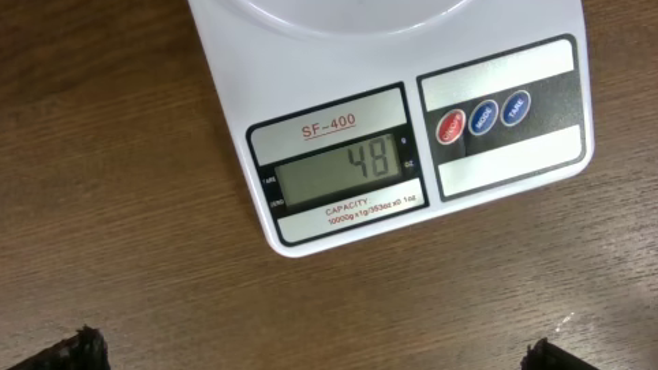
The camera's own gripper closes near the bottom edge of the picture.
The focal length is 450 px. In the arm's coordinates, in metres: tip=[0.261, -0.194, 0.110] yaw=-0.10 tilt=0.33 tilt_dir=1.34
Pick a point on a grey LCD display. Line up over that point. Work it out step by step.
Grey LCD display: pixel (359, 164)
Where the gripper would land: (310, 251)
Offset right in the picture ≈ 0.020 m
Offset up in the picture ≈ 0.038 m
Picture right, in the arm's axes = (cos(yaw), sin(yaw)) = (cos(-0.10), sin(-0.10)) = (0.995, -0.100)
Picture up, in the arm's axes = (-sin(yaw), cos(yaw)) = (0.100, 0.995)
Move = offset right × picture right + offset up × picture up = 0.020 × (0.995, -0.100) + 0.038 × (0.100, 0.995) = (0.024, 0.036) m
Goal = tip + move = (0.261, -0.194) + (0.024, 0.036) = (0.285, -0.158) m
Distance to move = √(0.024² + 0.036²) = 0.043 m
Already lined up (within 0.02 m)? 0.043 ≥ 0.02, so no
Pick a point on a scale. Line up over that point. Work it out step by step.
Scale: pixel (399, 67)
Where the gripper would land: (310, 251)
Offset right in the picture ≈ 0.035 m
Offset up in the picture ≈ 0.078 m
Picture right, in the arm's axes = (cos(yaw), sin(yaw)) = (cos(-0.10), sin(-0.10)) = (0.995, -0.100)
Picture up, in the arm's axes = (-sin(yaw), cos(yaw)) = (0.100, 0.995)
Move = offset right × picture right + offset up × picture up = 0.035 × (0.995, -0.100) + 0.078 × (0.100, 0.995) = (0.043, 0.074) m
Goal = tip + move = (0.261, -0.194) + (0.043, 0.074) = (0.304, -0.120) m
Distance to move = √(0.043² + 0.074²) = 0.086 m
Already lined up (within 0.02 m)? 0.086 ≥ 0.02, so no
